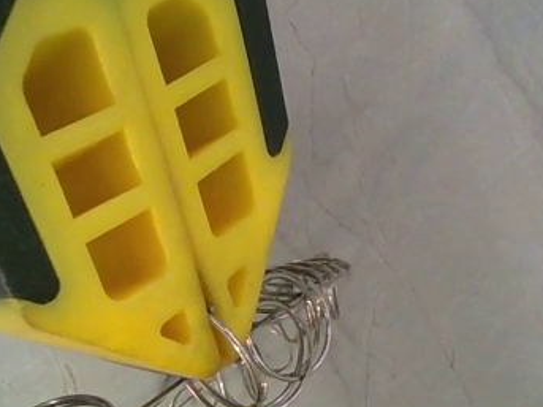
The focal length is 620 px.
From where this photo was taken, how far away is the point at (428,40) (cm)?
36.1 cm
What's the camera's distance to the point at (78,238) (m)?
0.073 m
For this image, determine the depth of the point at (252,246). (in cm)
9.7 cm
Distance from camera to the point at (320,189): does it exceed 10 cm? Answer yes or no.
yes
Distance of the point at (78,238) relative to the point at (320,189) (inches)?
9.1 in
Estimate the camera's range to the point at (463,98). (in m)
0.348 m
